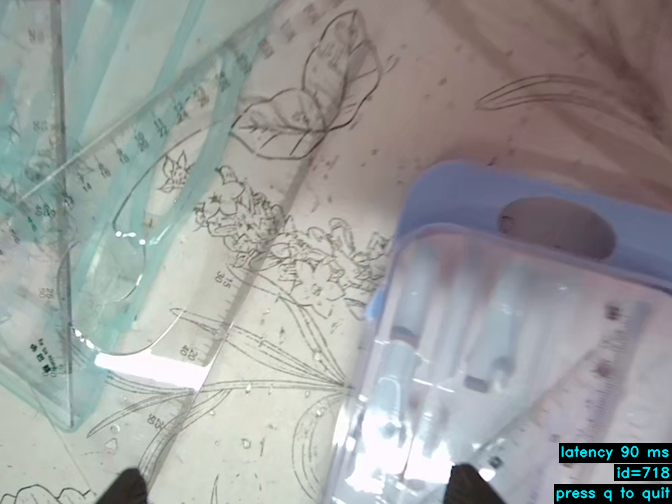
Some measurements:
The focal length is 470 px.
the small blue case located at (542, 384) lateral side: Right
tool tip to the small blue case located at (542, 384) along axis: 63 mm
